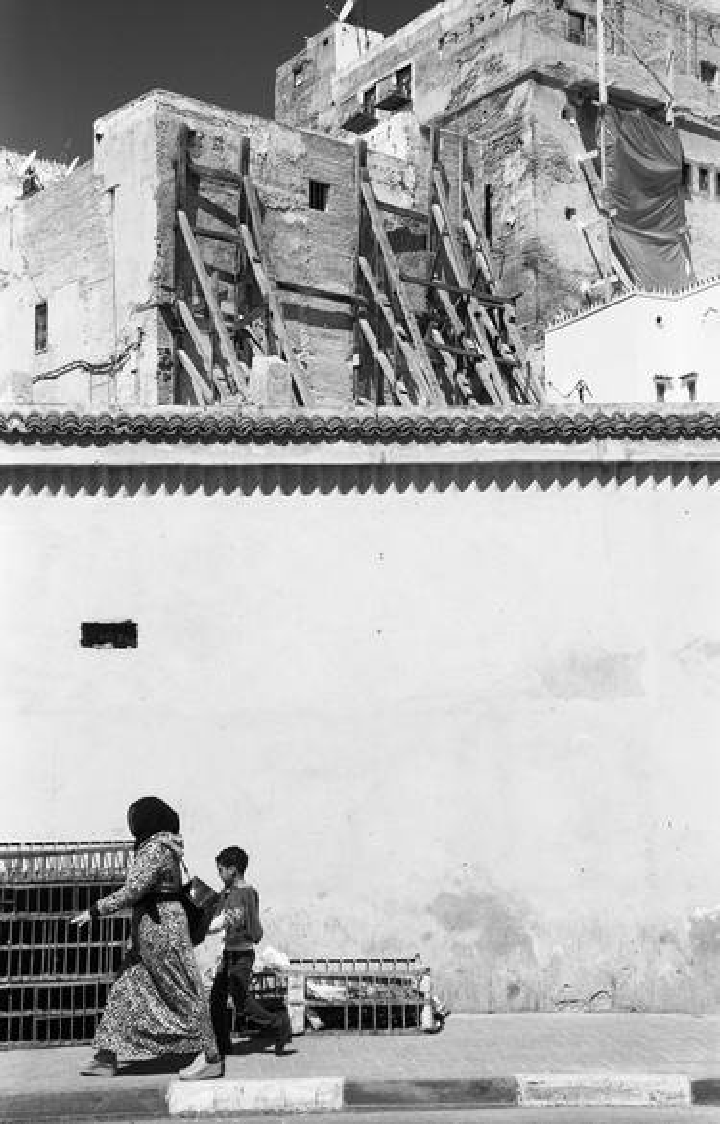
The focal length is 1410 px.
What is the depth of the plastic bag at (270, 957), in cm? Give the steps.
Edges: (254, 963), (290, 963)
Physical size ≈ 22.5 cm
Apparent size = 290 − 254 = 36 px
Depth = focal length × physical size ÷ apparent size = 1410 × 22.5 ÷ 36 = 881.2 cm
